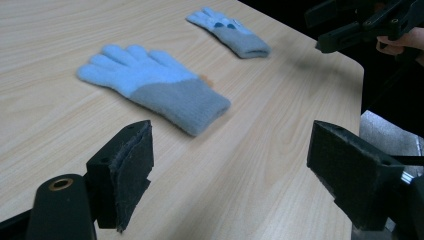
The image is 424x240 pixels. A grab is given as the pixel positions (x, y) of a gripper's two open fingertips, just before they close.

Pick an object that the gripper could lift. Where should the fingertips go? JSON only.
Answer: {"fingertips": [[142, 116], [184, 64]]}

